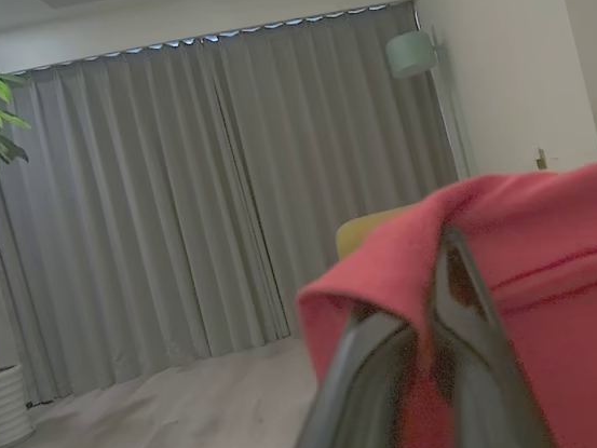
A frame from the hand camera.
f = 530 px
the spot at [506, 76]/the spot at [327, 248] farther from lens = the spot at [327, 248]
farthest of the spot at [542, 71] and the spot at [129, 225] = the spot at [129, 225]
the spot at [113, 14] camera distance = 11.8 feet
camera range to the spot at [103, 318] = 11.9 feet
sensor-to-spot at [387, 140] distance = 11.7 feet
